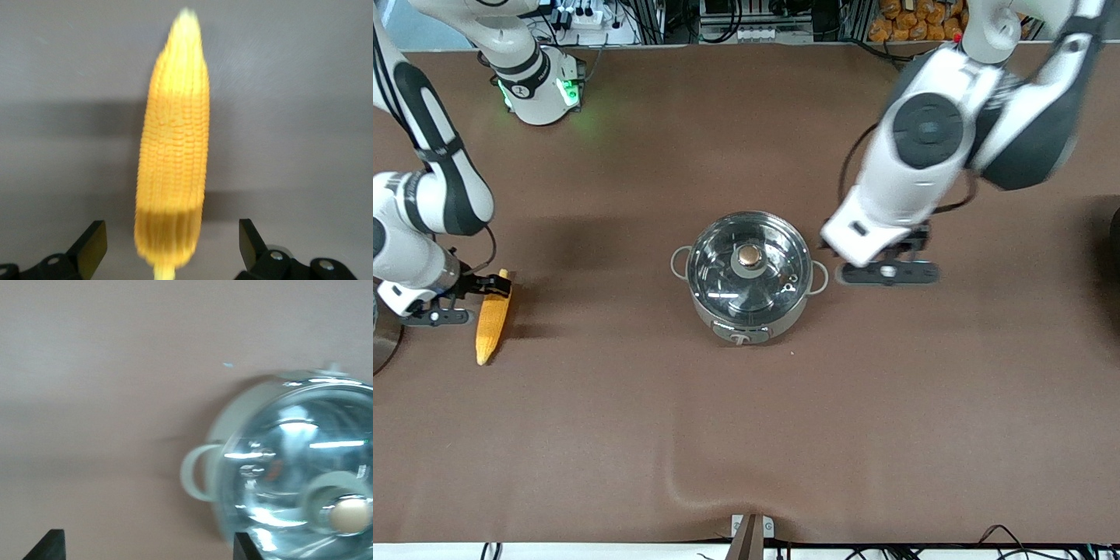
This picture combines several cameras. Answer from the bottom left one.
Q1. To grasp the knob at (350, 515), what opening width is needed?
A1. About 1.5 inches.

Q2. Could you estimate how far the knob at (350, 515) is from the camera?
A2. Roughly 10.7 inches.

